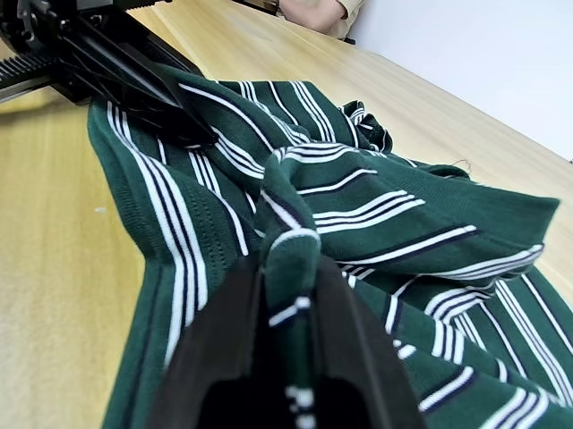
Nearer to camera: the point at <92, 89>, or the point at <261, 88>?
=> The point at <92, 89> is closer to the camera.
Which of the two, the point at <296, 263> or the point at <257, 92>, is further from the camera?
=> Farther: the point at <257, 92>
how far the point at <261, 88> from the point at <296, 263>
I need it in inches. No need to be exact.
=> Roughly 8 inches in a straight line.
Based on this photo, what's the distance between the point at <257, 92> and the point at <92, 89>? I need it in inches. No need to be exact.
=> The distance is about 5 inches.
